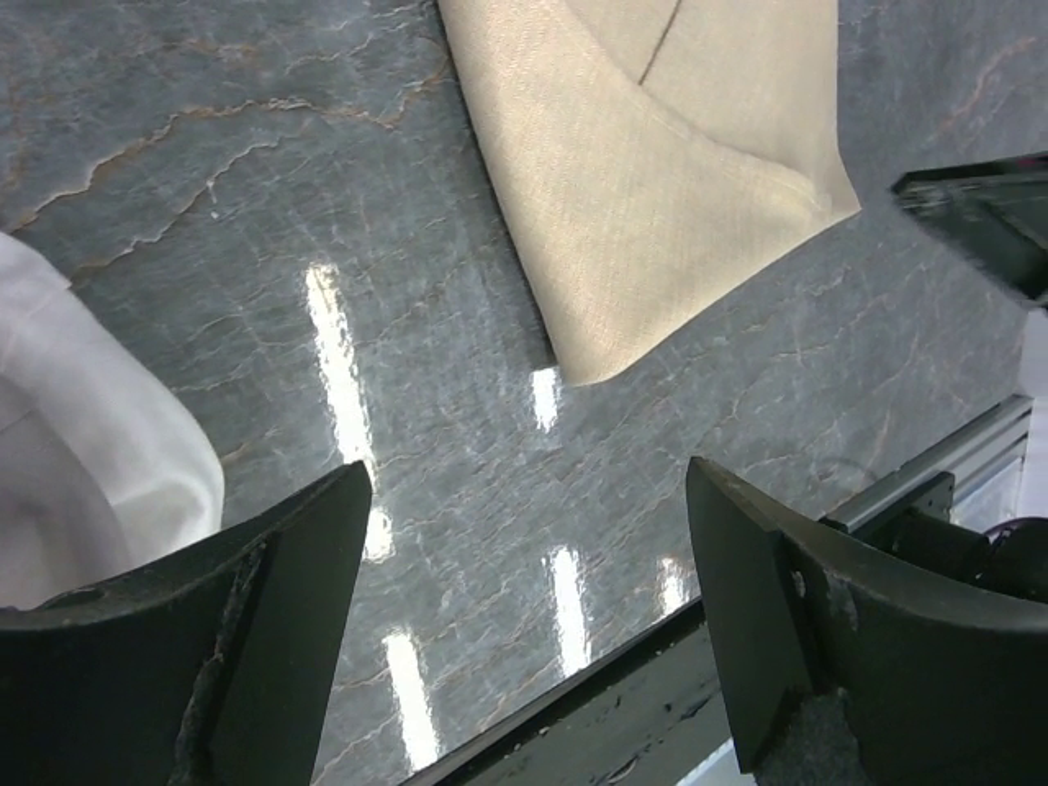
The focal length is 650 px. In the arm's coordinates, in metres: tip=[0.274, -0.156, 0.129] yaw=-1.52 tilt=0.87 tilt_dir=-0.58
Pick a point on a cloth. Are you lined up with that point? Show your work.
Cloth: at (82, 397)
Where the gripper would land if lowered vertically: (349, 391)
Gap right in the image ≈ -0.083 m
Gap up in the image ≈ 0.015 m
Image right, in the arm's axes = (cos(yaw), sin(yaw)) = (cos(-1.52), sin(-1.52)) = (0.051, -0.999)
Image up, in the arm's axes = (-sin(yaw), cos(yaw)) = (0.999, 0.051)
Move = gap right × image right + gap up × image up = -0.083 × (0.051, -0.999) + 0.015 × (0.999, 0.051) = (0.011, 0.084) m
Target = tip + move = (0.274, -0.156) + (0.011, 0.084) = (0.285, -0.072) m
Distance to move = √(0.011² + 0.084²) = 0.085 m
Lined up (within 0.02 m)? 0.085 ≥ 0.02, so no
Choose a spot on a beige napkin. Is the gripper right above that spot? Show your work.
Beige napkin: at (657, 135)
Where the gripper would land if lowered vertically: (349, 391)
Gap right in the image ≈ 0.150 m
Gap up in the image ≈ 0.106 m
Image right, in the arm's axes = (cos(yaw), sin(yaw)) = (cos(-1.52), sin(-1.52)) = (0.051, -0.999)
Image up, in the arm's axes = (-sin(yaw), cos(yaw)) = (0.999, 0.051)
Move = gap right × image right + gap up × image up = 0.150 × (0.051, -0.999) + 0.106 × (0.999, 0.051) = (0.114, -0.144) m
Target = tip + move = (0.274, -0.156) + (0.114, -0.144) = (0.388, -0.300) m
Distance to move = √(0.114² + (-0.144)²) = 0.184 m
Lined up (within 0.02 m)? 0.184 ≥ 0.02, so no
